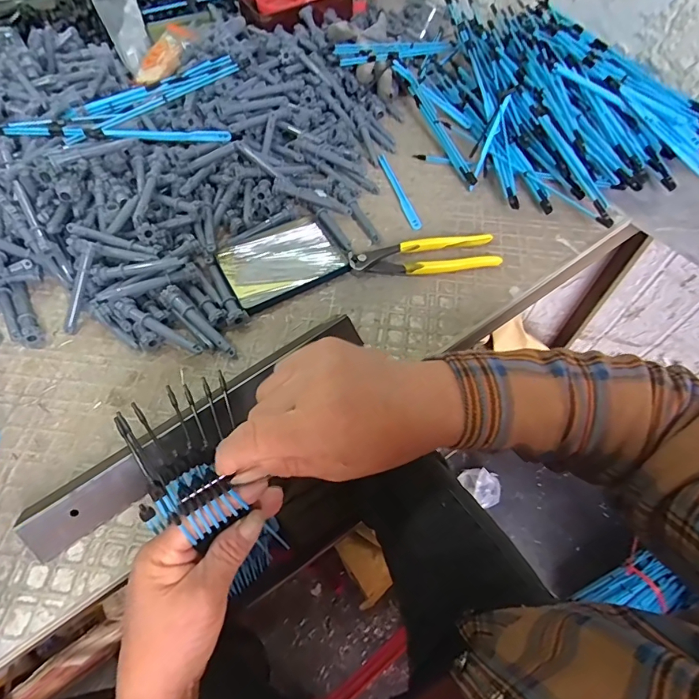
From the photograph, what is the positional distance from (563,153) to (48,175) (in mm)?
588

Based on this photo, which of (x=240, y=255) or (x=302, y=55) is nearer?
(x=240, y=255)

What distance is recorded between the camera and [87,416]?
410mm

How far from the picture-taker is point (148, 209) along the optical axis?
499mm

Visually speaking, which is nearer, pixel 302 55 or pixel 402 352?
pixel 402 352

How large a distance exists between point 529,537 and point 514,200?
2.728 ft

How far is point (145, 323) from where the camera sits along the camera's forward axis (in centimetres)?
43.4

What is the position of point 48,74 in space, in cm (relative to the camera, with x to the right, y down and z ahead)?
(-39.8, -36.4, 59.1)

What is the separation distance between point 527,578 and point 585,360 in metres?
0.303

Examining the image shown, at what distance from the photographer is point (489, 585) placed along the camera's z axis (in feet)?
1.528

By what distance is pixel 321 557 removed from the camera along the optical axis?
1.024 meters

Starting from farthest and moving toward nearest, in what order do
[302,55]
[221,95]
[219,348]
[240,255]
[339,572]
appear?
[339,572] > [302,55] > [221,95] > [240,255] > [219,348]

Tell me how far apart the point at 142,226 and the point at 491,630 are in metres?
0.526

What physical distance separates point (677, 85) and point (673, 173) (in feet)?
0.497

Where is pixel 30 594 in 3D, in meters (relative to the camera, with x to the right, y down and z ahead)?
(-0.239, 0.183, 0.334)

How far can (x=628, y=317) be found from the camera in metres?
0.823

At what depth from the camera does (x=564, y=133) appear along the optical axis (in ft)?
1.716

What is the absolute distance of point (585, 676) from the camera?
23.4 cm

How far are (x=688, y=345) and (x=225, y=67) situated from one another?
2.702ft

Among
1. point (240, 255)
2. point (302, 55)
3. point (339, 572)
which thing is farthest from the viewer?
point (339, 572)

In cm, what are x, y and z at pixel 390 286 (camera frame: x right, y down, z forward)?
(4.5, -6.9, 48.7)

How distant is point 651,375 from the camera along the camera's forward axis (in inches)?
11.41
